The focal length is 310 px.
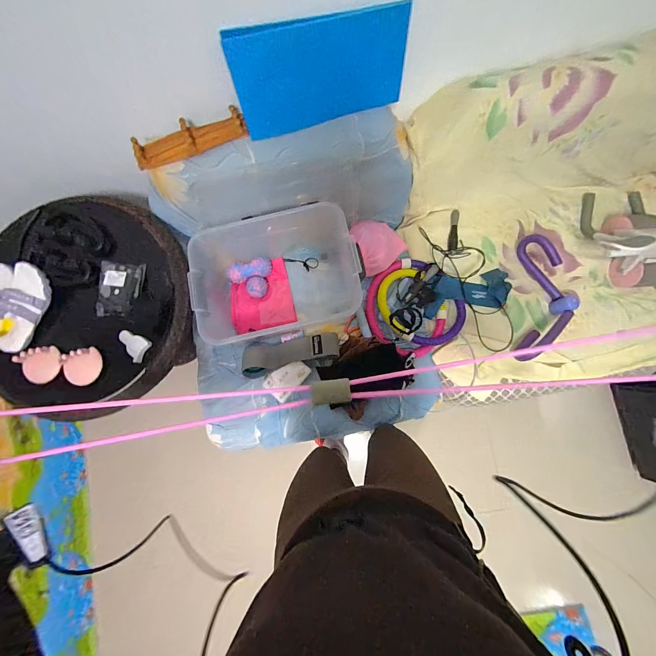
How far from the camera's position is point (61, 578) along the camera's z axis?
1210 millimetres

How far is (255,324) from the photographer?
1008 millimetres

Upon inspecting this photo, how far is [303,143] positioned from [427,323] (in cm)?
64.4

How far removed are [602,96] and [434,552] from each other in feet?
3.596

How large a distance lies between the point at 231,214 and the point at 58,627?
1.662 metres

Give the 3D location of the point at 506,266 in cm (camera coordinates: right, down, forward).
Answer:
(59.8, -20.5, 102.2)

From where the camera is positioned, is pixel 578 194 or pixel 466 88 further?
pixel 578 194

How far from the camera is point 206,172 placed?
81.9 cm

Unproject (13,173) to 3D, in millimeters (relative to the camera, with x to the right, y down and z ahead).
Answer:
(-1269, -624, 1234)

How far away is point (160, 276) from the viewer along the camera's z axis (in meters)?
0.826

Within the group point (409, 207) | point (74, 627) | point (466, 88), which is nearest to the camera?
point (466, 88)

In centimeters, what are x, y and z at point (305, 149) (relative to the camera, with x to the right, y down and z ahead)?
(-6.0, -47.6, 81.7)

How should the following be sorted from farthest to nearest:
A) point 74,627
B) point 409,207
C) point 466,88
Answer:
point 74,627, point 409,207, point 466,88

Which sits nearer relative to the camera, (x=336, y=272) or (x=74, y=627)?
(x=336, y=272)

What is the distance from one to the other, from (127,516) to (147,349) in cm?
102.5

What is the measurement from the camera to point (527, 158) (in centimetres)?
89.9

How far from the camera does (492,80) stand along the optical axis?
2.565 ft

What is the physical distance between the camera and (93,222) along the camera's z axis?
0.857 metres

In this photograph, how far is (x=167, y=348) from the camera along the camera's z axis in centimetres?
81.1

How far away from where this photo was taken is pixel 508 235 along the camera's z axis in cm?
103.2

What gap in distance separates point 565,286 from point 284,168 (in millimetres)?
962

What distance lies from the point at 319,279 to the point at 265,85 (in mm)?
536
